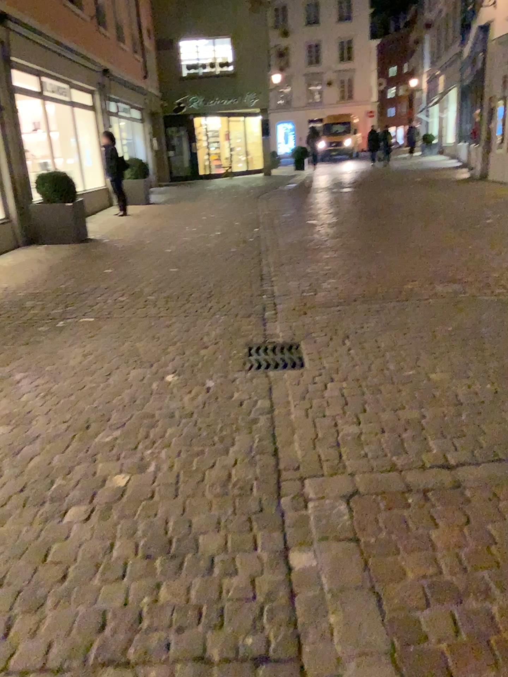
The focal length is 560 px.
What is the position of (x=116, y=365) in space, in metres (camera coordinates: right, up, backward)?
(-0.88, -0.22, -3.63)

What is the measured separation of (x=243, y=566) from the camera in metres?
1.86

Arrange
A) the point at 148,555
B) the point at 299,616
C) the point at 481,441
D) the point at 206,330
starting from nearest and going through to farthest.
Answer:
the point at 299,616
the point at 148,555
the point at 481,441
the point at 206,330

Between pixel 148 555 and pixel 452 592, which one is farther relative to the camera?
pixel 148 555

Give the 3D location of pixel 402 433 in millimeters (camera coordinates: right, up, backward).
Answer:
(700, -482, -2635)

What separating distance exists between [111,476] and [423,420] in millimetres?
1488

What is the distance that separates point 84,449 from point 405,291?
3.26 metres

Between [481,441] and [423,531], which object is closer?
[423,531]

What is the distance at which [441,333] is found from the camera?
3.89 m

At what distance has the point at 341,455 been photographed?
249 centimetres

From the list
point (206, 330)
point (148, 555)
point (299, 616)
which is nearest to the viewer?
point (299, 616)

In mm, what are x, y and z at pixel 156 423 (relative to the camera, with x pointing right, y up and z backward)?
(-492, -468, -2855)

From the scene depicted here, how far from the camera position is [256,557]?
190 centimetres

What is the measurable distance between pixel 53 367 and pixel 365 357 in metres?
2.00

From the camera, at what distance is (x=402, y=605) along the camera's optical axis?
1.67 meters

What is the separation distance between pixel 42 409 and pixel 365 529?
186 cm

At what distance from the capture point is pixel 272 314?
4531mm

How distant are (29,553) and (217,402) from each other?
1.33 m

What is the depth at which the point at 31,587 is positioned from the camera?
180 cm

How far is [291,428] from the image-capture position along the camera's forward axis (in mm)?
2752

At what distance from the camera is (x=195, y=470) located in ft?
7.91

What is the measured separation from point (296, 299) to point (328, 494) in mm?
2842

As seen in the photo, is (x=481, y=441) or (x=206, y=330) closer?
(x=481, y=441)
